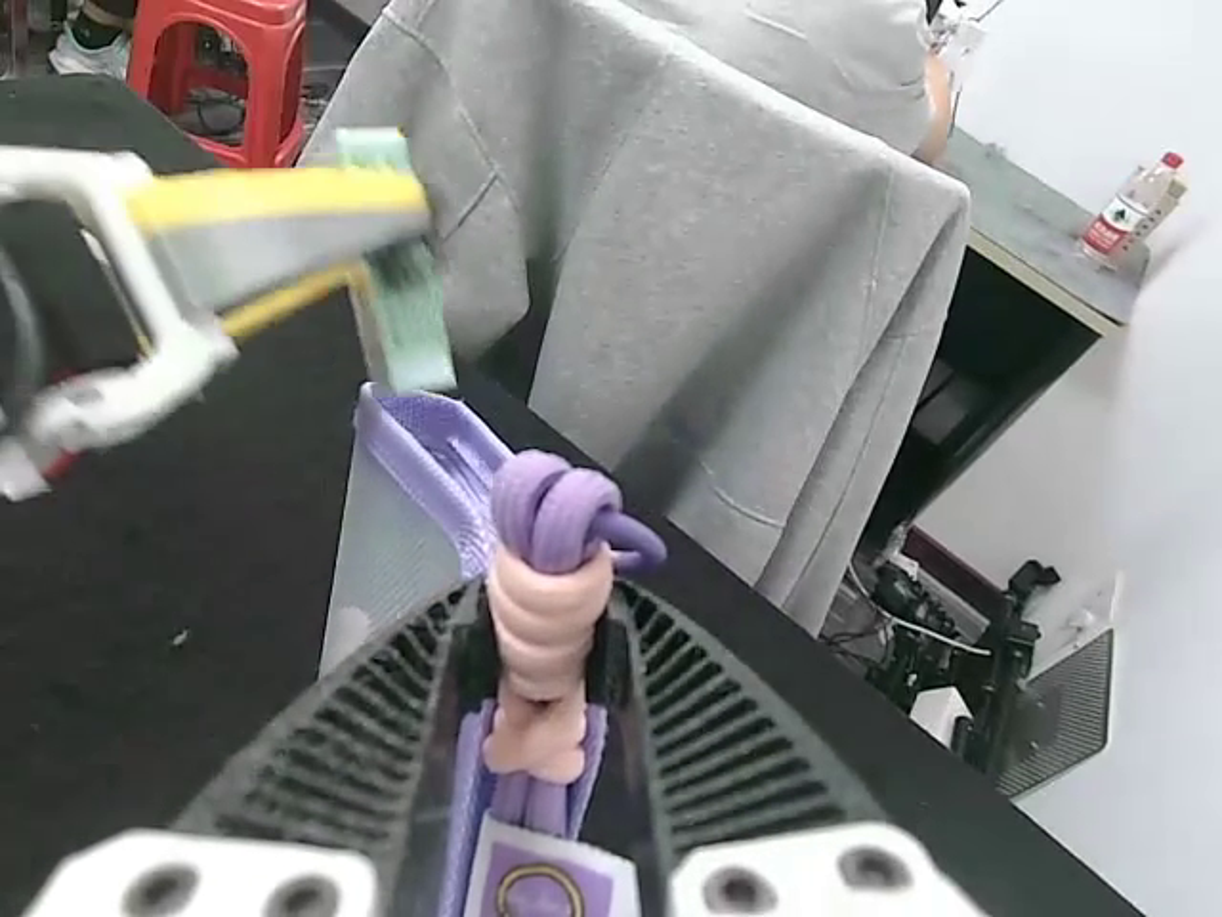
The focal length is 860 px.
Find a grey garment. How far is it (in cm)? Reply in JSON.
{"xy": [739, 262], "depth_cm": 71.8}
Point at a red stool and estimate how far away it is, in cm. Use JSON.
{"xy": [256, 39], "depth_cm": 122.3}
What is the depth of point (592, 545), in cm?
12.4
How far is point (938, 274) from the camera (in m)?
0.698
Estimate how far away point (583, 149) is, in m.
0.702
